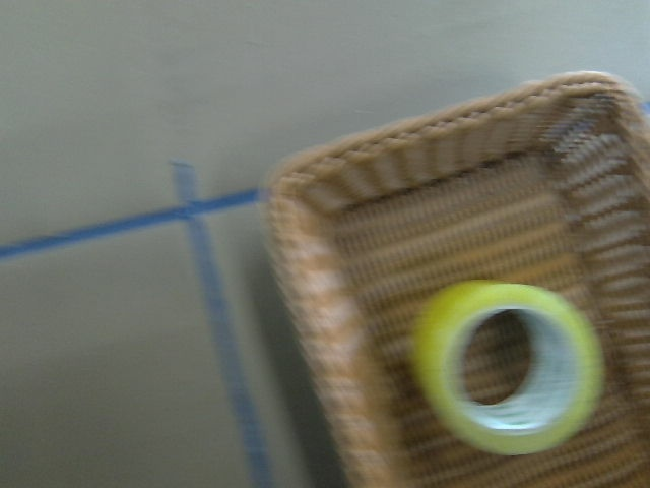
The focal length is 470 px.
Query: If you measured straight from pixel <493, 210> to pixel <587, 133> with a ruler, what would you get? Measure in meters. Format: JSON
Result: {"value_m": 0.079}
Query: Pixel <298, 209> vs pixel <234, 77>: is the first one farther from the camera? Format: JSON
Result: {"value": false}
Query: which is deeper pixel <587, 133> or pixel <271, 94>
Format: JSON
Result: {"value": "pixel <271, 94>"}
